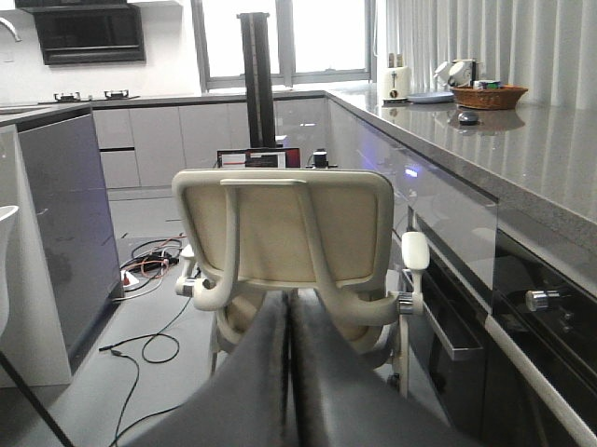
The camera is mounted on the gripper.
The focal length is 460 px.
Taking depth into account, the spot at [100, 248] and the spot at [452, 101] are 1.68 m apart.
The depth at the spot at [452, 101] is 2.05 m.
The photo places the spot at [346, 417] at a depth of 0.06 m.
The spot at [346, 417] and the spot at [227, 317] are 1.05 m apart.
